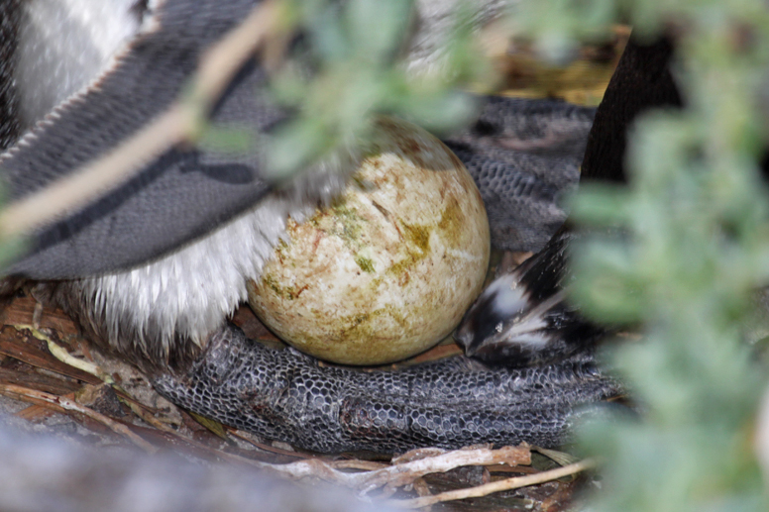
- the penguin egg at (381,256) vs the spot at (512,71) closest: The penguin egg at (381,256).
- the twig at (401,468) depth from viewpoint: 21.2 centimetres.
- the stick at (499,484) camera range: 20.8 centimetres.
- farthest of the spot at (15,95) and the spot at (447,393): The spot at (447,393).
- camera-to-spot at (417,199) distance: 20.6 centimetres.
